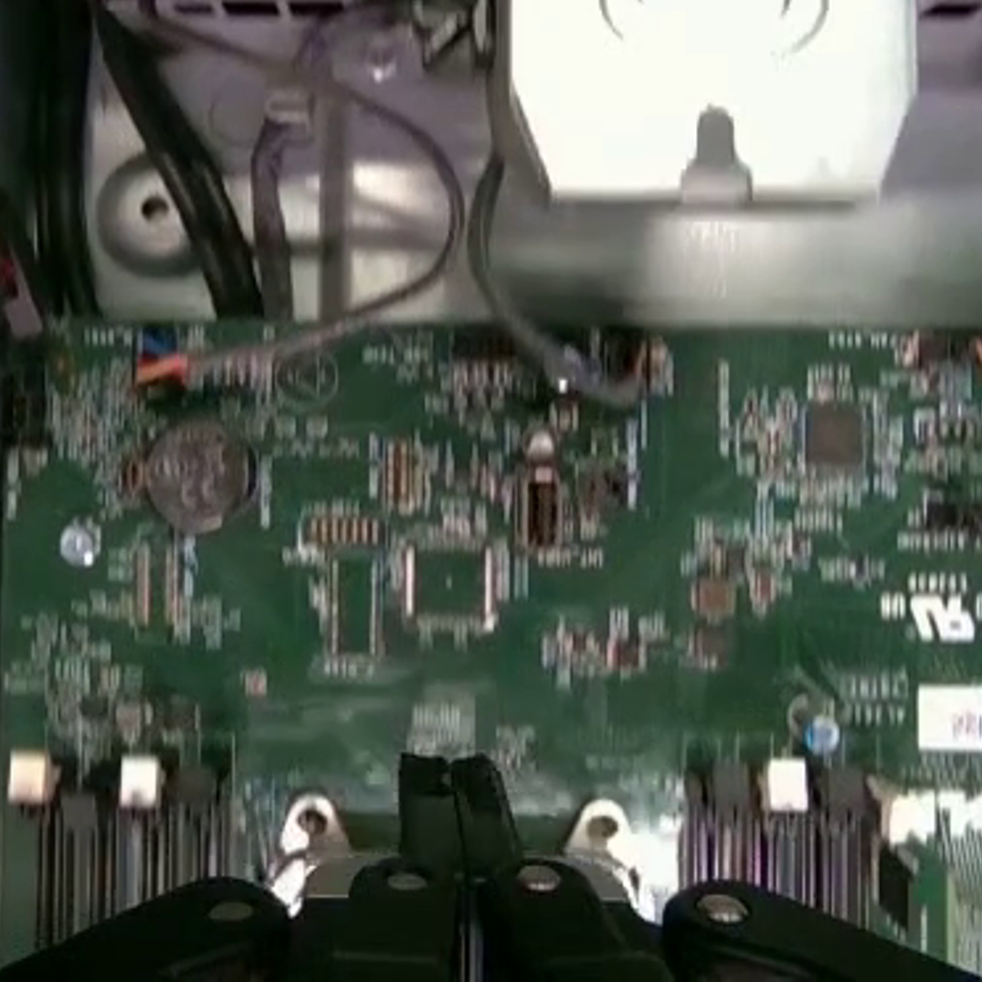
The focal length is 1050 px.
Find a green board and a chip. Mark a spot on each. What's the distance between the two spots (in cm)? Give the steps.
Green board: pixel (861, 558), depth ≈ 19.9 cm
Chip: pixel (832, 428), depth ≈ 20.0 cm
Difference across the image ≈ 2.5 cm
Depth difference = 20.0 - 19.9 = 0.1 cm
Total distance = sqrt(difference across the image^2 + depth difference^2) = sqrt(2.5^2 + 0.1^2) = 2.5 cm
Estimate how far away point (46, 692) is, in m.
0.204
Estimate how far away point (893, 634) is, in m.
0.198
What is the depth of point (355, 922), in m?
0.098
